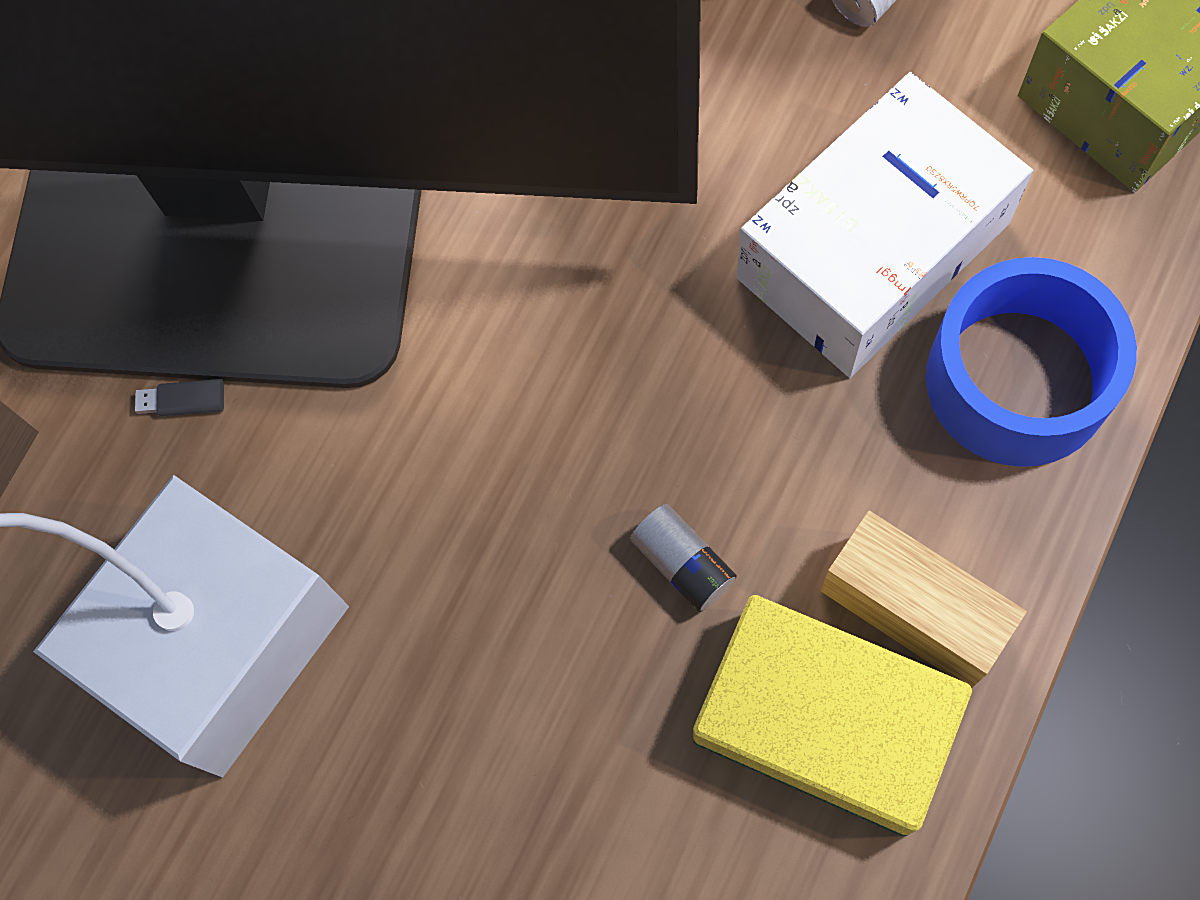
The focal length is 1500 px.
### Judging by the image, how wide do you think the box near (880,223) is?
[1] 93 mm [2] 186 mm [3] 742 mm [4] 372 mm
[1] 93 mm

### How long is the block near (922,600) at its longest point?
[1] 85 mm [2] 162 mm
[1] 85 mm

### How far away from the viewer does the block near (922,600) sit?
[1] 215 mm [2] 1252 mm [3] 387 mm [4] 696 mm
[4] 696 mm

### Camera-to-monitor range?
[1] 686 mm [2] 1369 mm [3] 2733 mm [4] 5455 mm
[1] 686 mm

